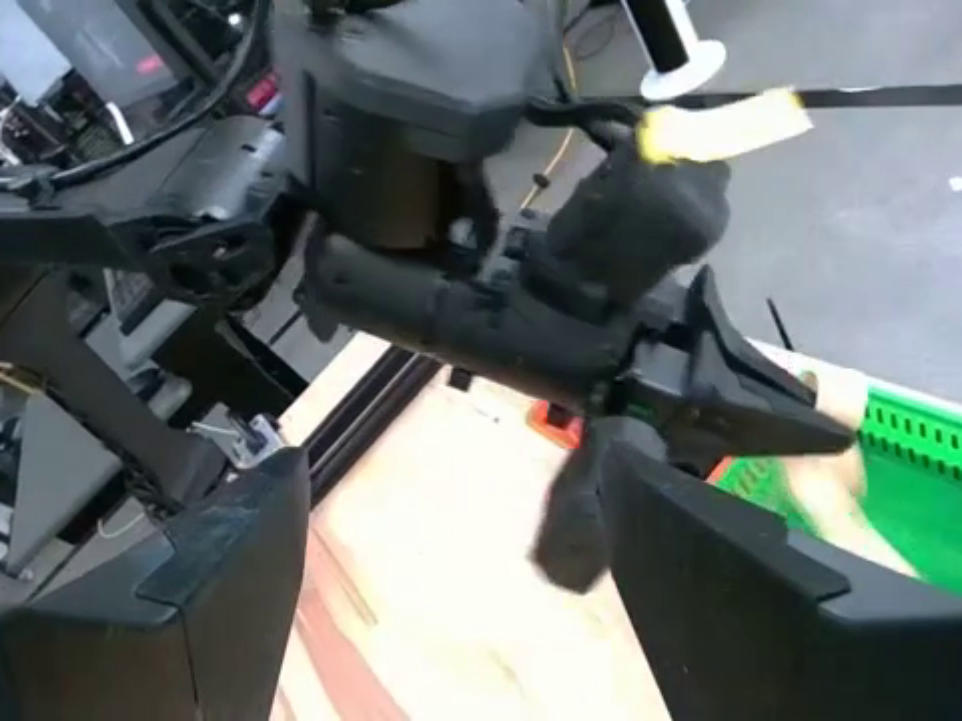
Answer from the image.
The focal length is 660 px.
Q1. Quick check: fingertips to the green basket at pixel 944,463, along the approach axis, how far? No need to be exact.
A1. 204 mm

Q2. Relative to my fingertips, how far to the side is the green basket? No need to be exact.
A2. 275 mm to the right

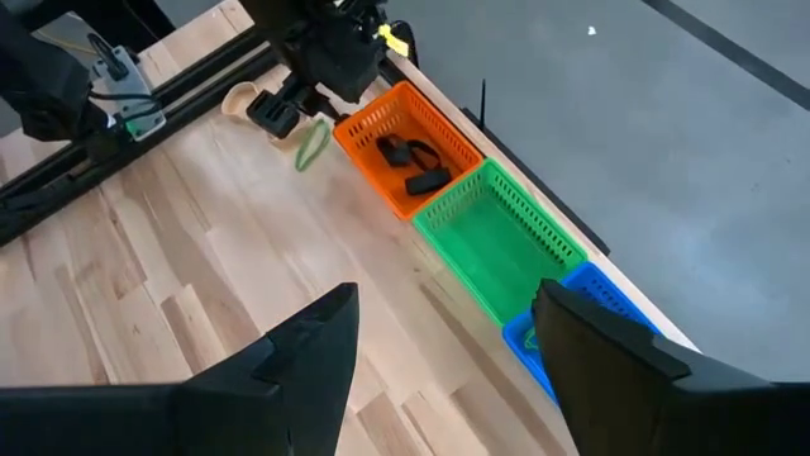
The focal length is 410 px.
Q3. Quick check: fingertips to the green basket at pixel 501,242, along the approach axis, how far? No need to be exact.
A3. 343 mm

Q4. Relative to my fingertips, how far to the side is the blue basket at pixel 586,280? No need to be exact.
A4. 163 mm to the right

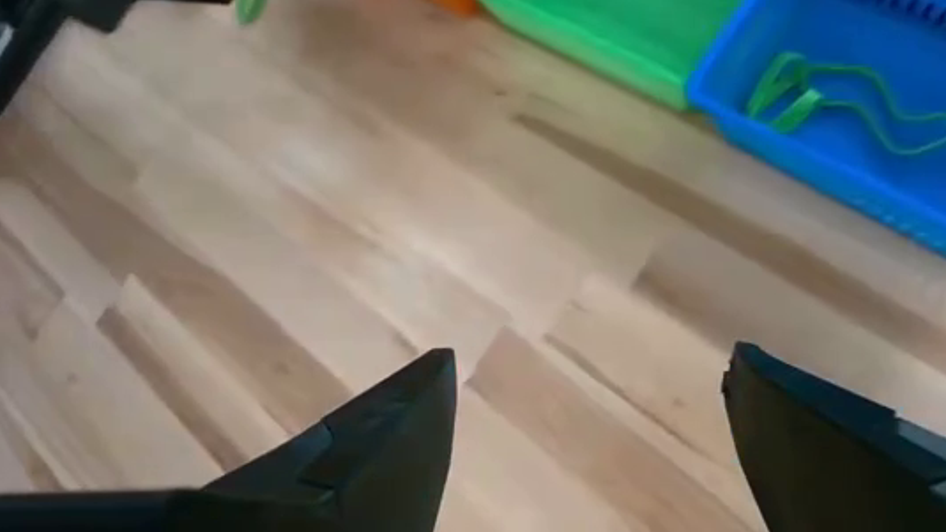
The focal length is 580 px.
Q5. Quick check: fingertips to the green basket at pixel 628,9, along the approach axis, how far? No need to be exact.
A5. 255 mm

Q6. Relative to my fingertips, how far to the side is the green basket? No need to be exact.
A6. 36 mm to the right

